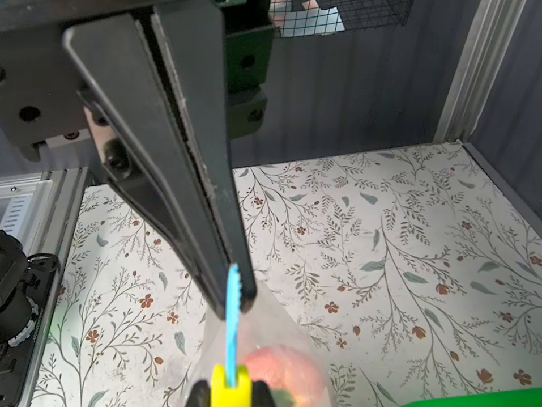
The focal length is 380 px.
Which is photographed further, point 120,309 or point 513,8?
point 513,8

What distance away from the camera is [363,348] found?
478 millimetres

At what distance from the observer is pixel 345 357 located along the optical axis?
1.539 ft

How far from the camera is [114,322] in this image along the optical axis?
19.41 inches

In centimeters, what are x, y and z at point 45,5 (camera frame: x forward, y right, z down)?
(9.3, -6.0, -4.9)

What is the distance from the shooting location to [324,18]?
0.470 meters

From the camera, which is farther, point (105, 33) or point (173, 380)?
point (173, 380)

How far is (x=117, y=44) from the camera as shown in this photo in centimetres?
9.4

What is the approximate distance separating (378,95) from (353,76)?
2.59 inches

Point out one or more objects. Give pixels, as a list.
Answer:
- blue zip strip (232, 328)

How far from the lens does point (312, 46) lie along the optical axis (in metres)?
0.633

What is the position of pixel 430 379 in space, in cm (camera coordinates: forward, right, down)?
(45.6, 17.6, 18.3)

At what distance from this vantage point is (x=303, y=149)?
76.5 centimetres

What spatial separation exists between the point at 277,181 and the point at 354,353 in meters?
0.303

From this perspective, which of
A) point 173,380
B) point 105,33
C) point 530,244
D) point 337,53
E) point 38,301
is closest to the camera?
point 105,33

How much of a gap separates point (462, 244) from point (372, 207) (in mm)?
133

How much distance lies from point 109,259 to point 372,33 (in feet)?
1.781

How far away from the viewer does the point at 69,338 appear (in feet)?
1.561
